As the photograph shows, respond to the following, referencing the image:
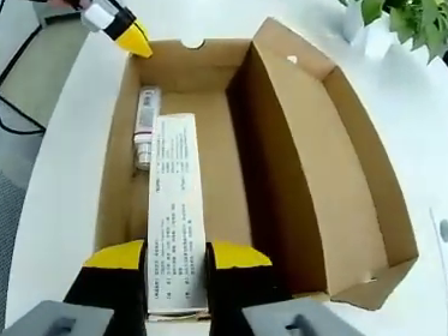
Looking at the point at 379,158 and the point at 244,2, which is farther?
the point at 244,2

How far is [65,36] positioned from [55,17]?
48.5cm

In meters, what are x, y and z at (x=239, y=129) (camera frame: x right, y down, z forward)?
(0.021, -0.050, 0.326)

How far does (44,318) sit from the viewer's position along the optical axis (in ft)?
0.154

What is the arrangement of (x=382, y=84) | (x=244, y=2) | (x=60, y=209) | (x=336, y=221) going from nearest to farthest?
(x=336, y=221) < (x=60, y=209) < (x=382, y=84) < (x=244, y=2)

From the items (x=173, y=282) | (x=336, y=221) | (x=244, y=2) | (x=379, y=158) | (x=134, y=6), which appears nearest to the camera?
(x=173, y=282)

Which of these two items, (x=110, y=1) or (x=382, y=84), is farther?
(x=382, y=84)

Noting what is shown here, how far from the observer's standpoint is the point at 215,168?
0.292 metres

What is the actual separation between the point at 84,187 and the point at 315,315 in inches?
10.62

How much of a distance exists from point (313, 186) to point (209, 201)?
0.116m

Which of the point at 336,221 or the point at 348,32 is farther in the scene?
the point at 348,32

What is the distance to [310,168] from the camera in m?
0.208

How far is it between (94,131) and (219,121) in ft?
0.547

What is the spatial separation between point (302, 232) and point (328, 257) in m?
0.035

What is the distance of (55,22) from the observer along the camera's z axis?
5.959ft

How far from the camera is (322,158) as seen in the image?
0.767 feet

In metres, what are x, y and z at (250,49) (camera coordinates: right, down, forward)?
(0.038, -0.149, 0.298)

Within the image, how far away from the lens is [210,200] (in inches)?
10.68

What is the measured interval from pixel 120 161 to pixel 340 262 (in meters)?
0.210

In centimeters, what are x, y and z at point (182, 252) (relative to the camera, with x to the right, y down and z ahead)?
(-1.8, 4.1, 11.6)

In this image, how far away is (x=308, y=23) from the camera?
1.791 ft

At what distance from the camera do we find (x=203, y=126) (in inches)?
12.62

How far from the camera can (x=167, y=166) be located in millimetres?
142
